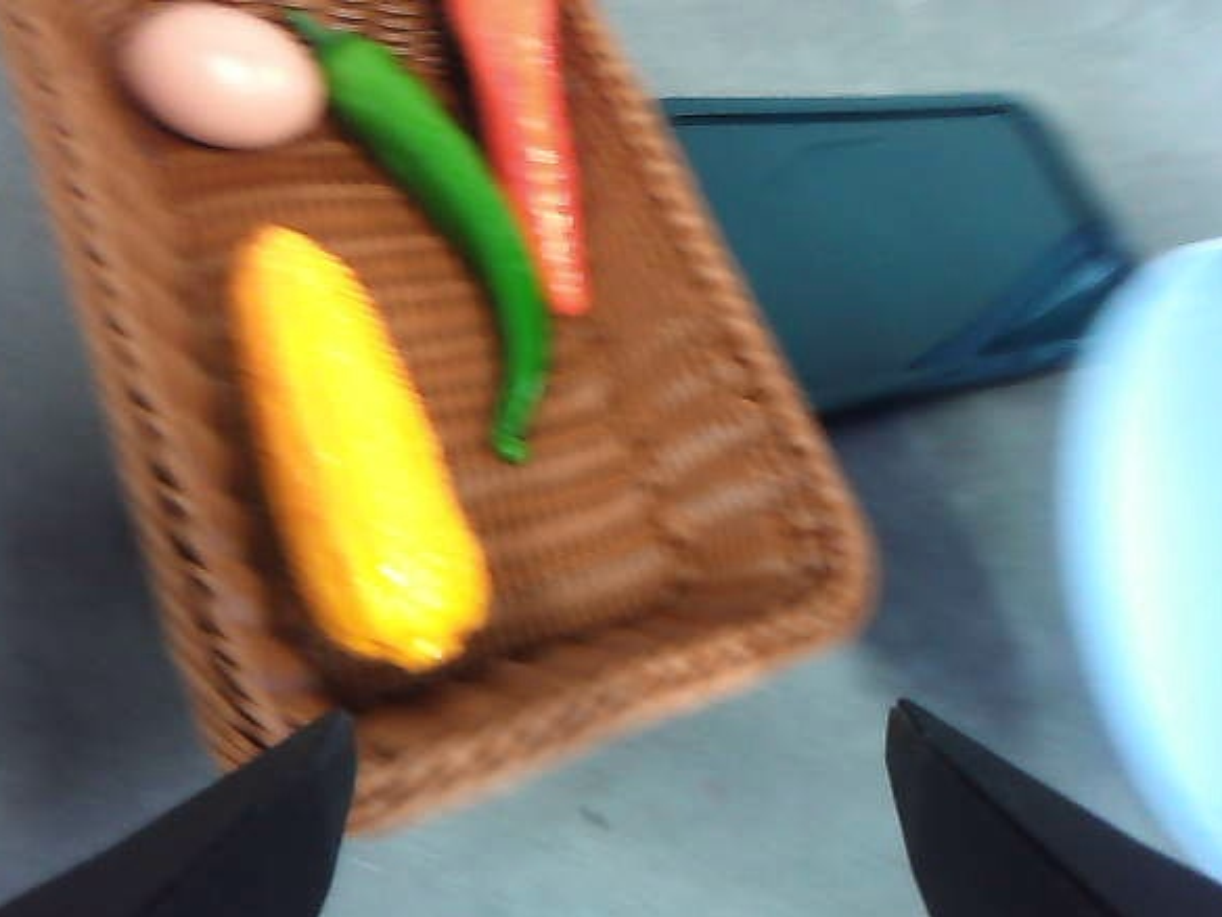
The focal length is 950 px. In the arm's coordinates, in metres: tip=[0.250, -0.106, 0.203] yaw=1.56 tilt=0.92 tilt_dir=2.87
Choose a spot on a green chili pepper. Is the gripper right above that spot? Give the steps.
Green chili pepper: pixel (383, 103)
Going straight down, the gripper lands at: (427, 909)
Error right in the picture ≈ -0.048 m
Error up in the picture ≈ 0.250 m
Picture right, in the arm's axes = (cos(yaw), sin(yaw)) = (cos(1.56), sin(1.56)) = (0.011, 1.000)
Picture up, in the arm's axes = (-sin(yaw), cos(yaw)) = (-1.000, 0.011)
Move = error right × picture right + error up × picture up = -0.048 × (0.011, 1.000) + 0.250 × (-1.000, 0.011) = (-0.251, -0.045) m
Goal = tip + move = (0.250, -0.106) + (-0.251, -0.045) = (-0.001, -0.151) m
Length of the move = √((-0.251)² + (-0.045)²) = 0.255 m
Lined up (within 0.02 m)? 0.255 ≥ 0.02, so no
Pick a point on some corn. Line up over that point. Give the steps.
Corn: pixel (383, 553)
Going straight down, the gripper lands at: (427, 909)
Error right in the picture ≈ -0.028 m
Error up in the picture ≈ 0.079 m
Picture right, in the arm's axes = (cos(yaw), sin(yaw)) = (cos(1.56), sin(1.56)) = (0.011, 1.000)
Picture up, in the arm's axes = (-sin(yaw), cos(yaw)) = (-1.000, 0.011)
Move = error right × picture right + error up × picture up = -0.028 × (0.011, 1.000) + 0.079 × (-1.000, 0.011) = (-0.079, -0.027) m
Goal = tip + move = (0.250, -0.106) + (-0.079, -0.027) = (0.171, -0.133) m
Length of the move = √((-0.079)² + (-0.027)²) = 0.083 m
Lined up before moving (within 0.02 m)? 0.083 ≥ 0.02, so no
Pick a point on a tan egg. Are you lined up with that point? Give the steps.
Tan egg: pixel (220, 74)
Going straight down, the gripper lands at: (427, 909)
Error right in the picture ≈ -0.099 m
Error up in the picture ≈ 0.238 m
Picture right, in the arm's axes = (cos(yaw), sin(yaw)) = (cos(1.56), sin(1.56)) = (0.011, 1.000)
Picture up, in the arm's axes = (-sin(yaw), cos(yaw)) = (-1.000, 0.011)
Move = error right × picture right + error up × picture up = -0.099 × (0.011, 1.000) + 0.238 × (-1.000, 0.011) = (-0.239, -0.096) m
Goal = tip + move = (0.250, -0.106) + (-0.239, -0.096) = (0.011, -0.202) m
Length of the move = √((-0.239)² + (-0.096)²) = 0.258 m
Lined up (within 0.02 m)? 0.258 ≥ 0.02, so no
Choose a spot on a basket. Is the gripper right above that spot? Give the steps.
Basket: pixel (676, 545)
Going straight down, the gripper lands at: (427, 909)
Error right in the picture ≈ 0.074 m
Error up in the picture ≈ 0.118 m
Picture right, in the arm's axes = (cos(yaw), sin(yaw)) = (cos(1.56), sin(1.56)) = (0.011, 1.000)
Picture up, in the arm's axes = (-sin(yaw), cos(yaw)) = (-1.000, 0.011)
Move = error right × picture right + error up × picture up = 0.074 × (0.011, 1.000) + 0.118 × (-1.000, 0.011) = (-0.117, 0.075) m
Goal = tip + move = (0.250, -0.106) + (-0.117, 0.075) = (0.133, -0.031) m
Length of the move = √((-0.117)² + 0.075²) = 0.139 m
Lined up (within 0.02 m)? 0.139 ≥ 0.02, so no
